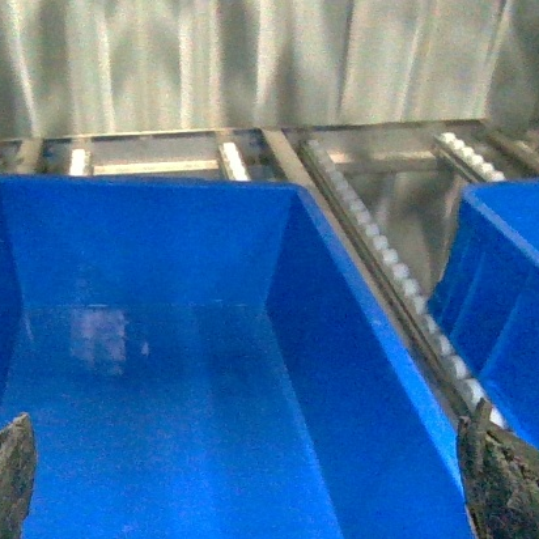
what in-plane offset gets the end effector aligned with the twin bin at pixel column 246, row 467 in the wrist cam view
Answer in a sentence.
To center the twin bin at pixel column 246, row 467 on the tool axis, the gripper moves 36 millimetres to the right and 300 millimetres down.
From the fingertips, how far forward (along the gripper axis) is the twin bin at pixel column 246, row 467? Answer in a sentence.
In the gripper's forward direction, the gap from the tips to the twin bin at pixel column 246, row 467 measures 283 millimetres.
